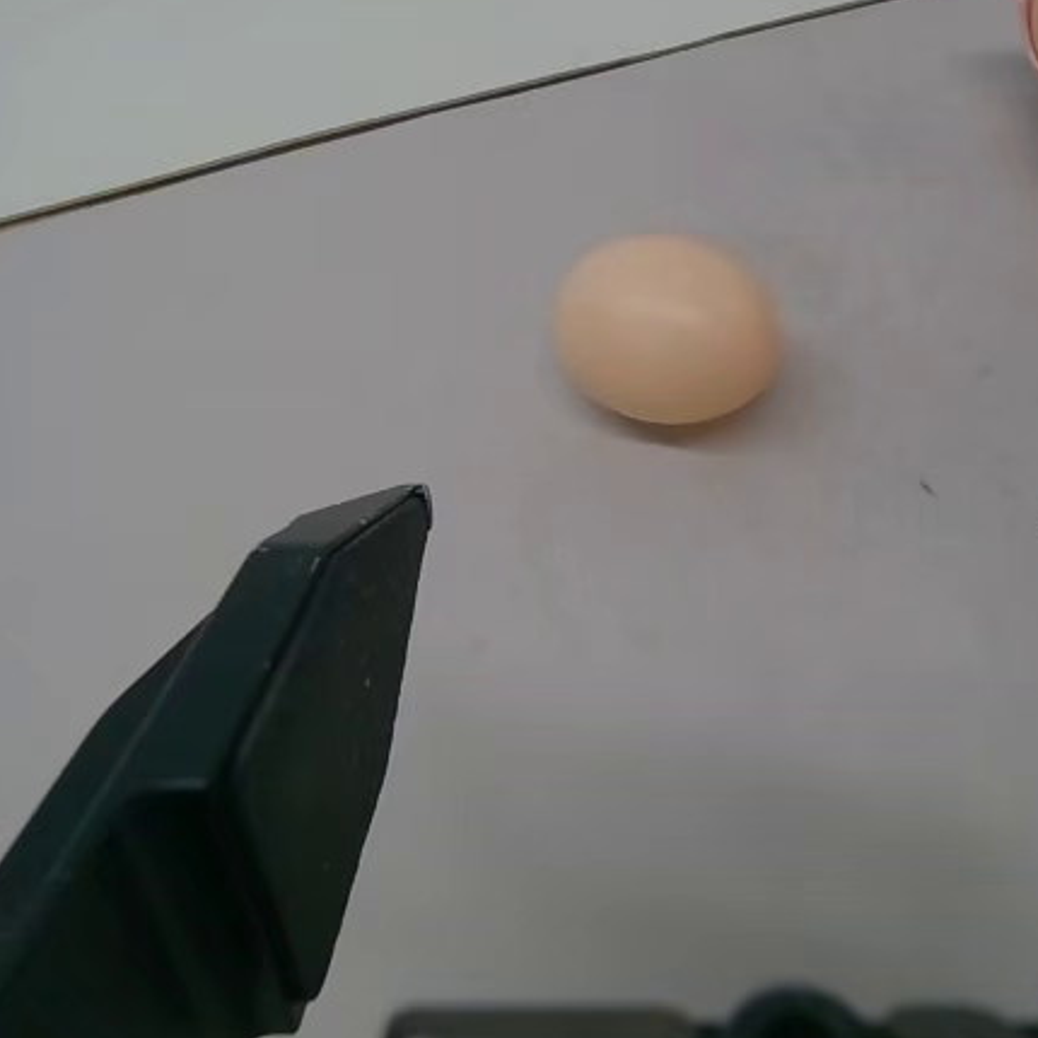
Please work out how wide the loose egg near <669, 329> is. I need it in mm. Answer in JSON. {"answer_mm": 46}
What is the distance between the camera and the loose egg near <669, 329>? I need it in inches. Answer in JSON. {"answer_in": 7.1}
